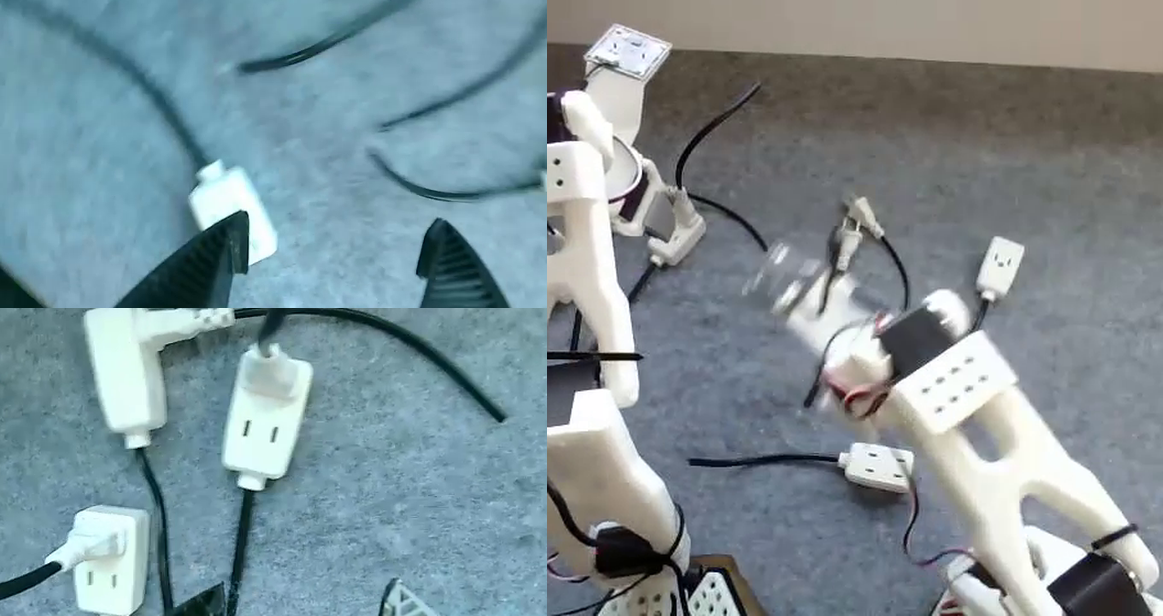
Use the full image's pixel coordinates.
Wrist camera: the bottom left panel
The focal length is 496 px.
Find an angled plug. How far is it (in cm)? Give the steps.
Location: (125, 369)
Edge pixels: (159, 311), (159, 427)
Apparent span = 427 - 311 = 116 px
True span: about 4.5 cm
Depth = focal length * true span / apparent span = 496 * 4.5 / 116 = 19.2 cm
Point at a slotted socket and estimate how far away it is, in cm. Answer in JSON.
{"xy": [267, 413], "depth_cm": 20.0}
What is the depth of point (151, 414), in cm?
20.3
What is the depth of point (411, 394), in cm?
21.0
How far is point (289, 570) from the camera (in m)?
0.233
